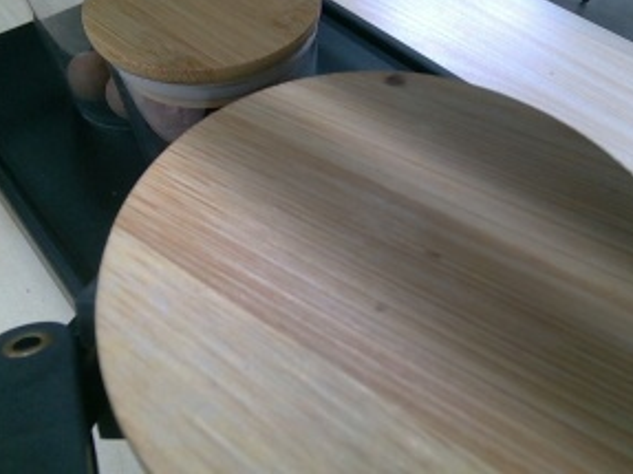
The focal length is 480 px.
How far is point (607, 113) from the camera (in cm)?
26.4
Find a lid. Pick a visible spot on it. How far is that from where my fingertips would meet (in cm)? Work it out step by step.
Where the fingertips would meet: pixel (354, 237), depth ≈ 11.2 cm
Lid: pixel (201, 14), depth ≈ 13.4 cm
Forward = object depth − fingertip depth = 13.4 − 11.2 = 2.2 cm
Right of the fingertips ≈ -4.1 cm
Down from the fingertips ≈ -6.1 cm
Distance = √(forward² + right² + down²) = √(2.2² + (-4.1)² + (-6.1)²) = 7.7 cm
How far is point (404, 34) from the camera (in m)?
0.298
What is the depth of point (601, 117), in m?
0.262
